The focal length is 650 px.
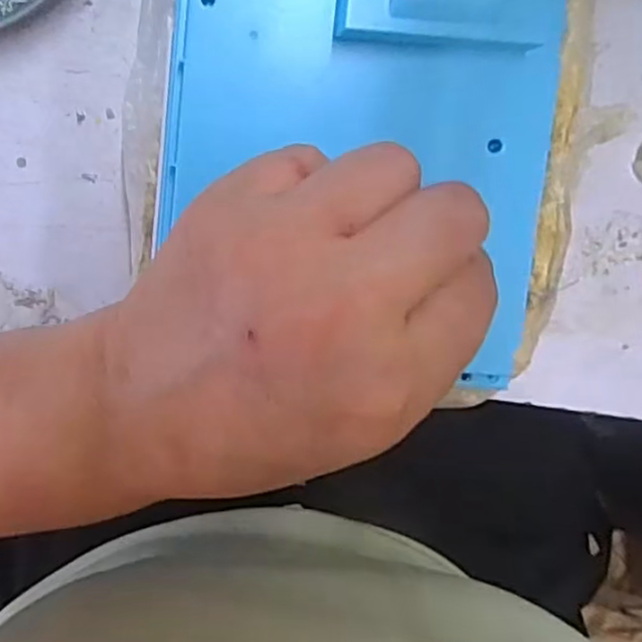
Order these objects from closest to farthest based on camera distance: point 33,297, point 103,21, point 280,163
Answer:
point 280,163 → point 103,21 → point 33,297

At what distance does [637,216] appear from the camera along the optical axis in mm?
291

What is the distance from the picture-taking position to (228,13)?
0.19 m

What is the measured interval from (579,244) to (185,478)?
197 mm

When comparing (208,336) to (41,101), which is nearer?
(208,336)

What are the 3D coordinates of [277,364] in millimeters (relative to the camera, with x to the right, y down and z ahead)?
(-11, 9, 155)

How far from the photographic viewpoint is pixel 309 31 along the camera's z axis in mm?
196

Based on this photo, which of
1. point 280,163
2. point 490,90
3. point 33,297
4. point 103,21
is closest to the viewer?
point 280,163

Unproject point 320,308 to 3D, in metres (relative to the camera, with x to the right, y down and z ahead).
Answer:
(-0.001, -0.004, 0.151)

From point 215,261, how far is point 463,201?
0.06 metres

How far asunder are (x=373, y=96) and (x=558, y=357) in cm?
15.6

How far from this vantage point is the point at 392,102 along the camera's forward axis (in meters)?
0.20

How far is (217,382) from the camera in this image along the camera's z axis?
16.4cm

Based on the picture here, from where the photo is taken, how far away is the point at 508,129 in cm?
21.7

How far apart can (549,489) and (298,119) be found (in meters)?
0.30

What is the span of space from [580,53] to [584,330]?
121 millimetres

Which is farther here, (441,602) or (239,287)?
(441,602)

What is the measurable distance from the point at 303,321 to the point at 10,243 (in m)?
0.17

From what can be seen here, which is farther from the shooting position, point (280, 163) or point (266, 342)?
point (280, 163)

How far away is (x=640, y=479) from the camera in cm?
103.7

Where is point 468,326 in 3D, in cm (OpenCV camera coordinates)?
(3.5, -0.1, 17.2)

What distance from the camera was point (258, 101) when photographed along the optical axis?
19.9 centimetres

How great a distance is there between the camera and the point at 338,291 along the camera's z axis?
0.497 ft
